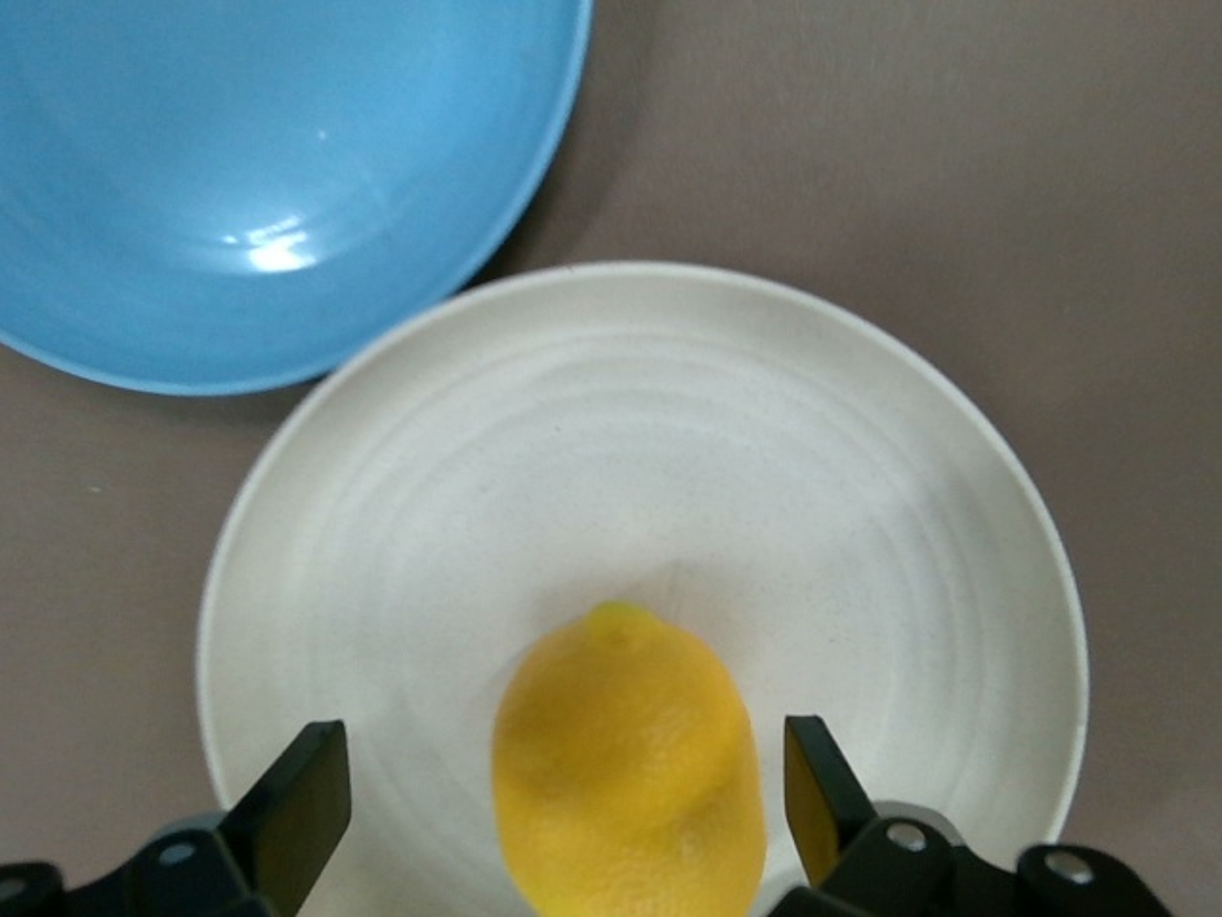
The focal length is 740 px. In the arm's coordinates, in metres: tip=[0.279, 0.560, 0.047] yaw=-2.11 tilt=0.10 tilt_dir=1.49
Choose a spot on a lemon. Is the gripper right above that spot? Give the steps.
Lemon: at (631, 782)
Going straight down, the gripper lands at: (567, 730)
Offset right in the picture ≈ 0.015 m
Offset up in the picture ≈ -0.002 m
Picture right, in the arm's axes = (cos(yaw), sin(yaw)) = (cos(-2.11), sin(-2.11)) = (-0.513, -0.858)
Picture up, in the arm's axes = (-sin(yaw), cos(yaw)) = (0.858, -0.513)
Move = offset right × picture right + offset up × picture up = 0.015 × (-0.513, -0.858) + (-0.002) × (0.858, -0.513) = (-0.009, -0.012) m
Target = tip + move = (0.279, 0.560) + (-0.009, -0.012) = (0.270, 0.548) m
Length of the move = √((-0.009)² + (-0.012)²) = 0.015 m
Lined up (within 0.02 m)? 0.015 < 0.02, so yes
